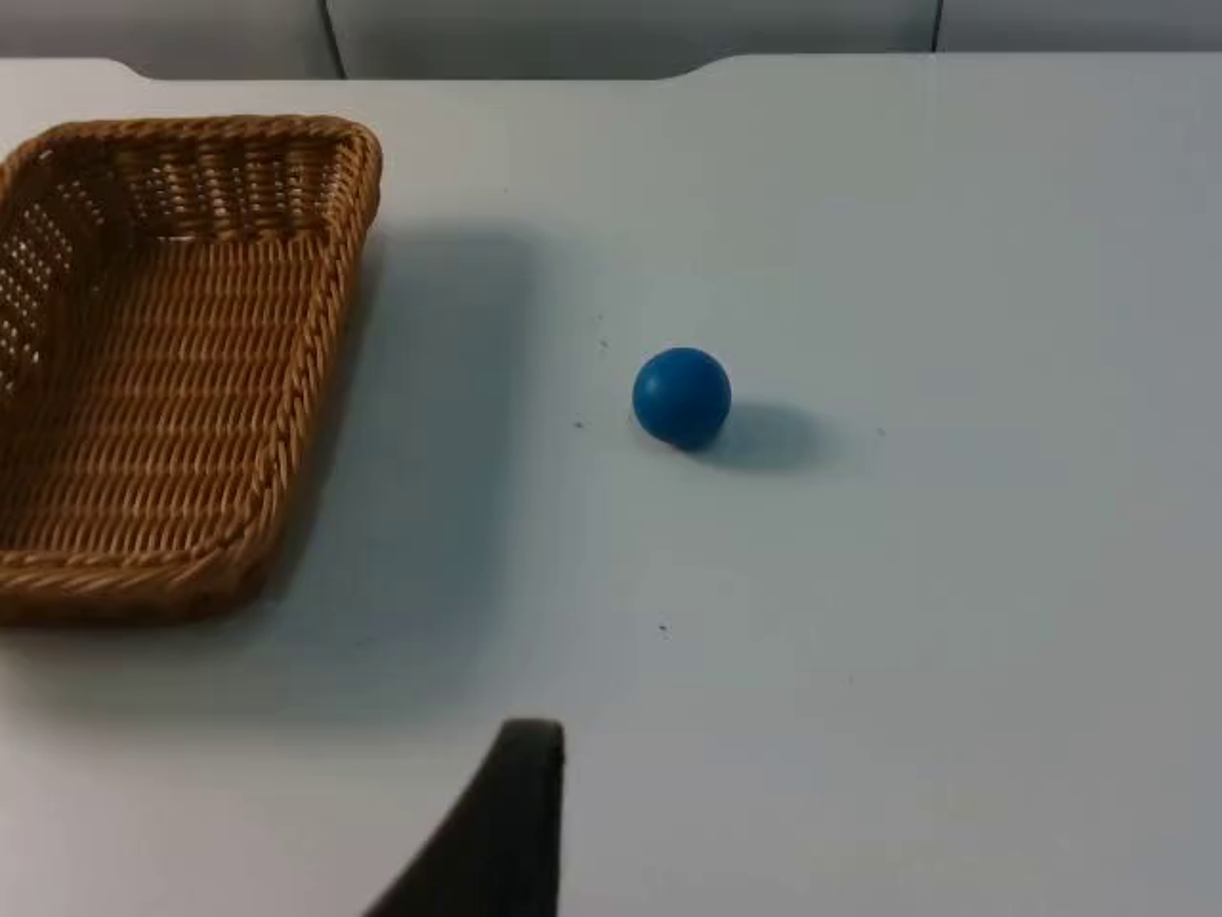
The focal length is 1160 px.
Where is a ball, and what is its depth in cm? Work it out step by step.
Location: (680, 396)
Edges: (636, 373), (725, 417)
Span in the image = sqrt((725 - 636)^2 + (417 - 373)^2) = 99 px
Physical span ≈ 4.4 cm
Depth = focal length * physical span / span in the image = 1160 * 4.4 / 99 = 51.6 cm
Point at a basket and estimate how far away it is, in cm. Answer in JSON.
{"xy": [115, 585], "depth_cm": 44.7}
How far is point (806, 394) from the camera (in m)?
0.554
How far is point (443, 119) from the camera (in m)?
0.739
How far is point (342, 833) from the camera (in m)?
0.424
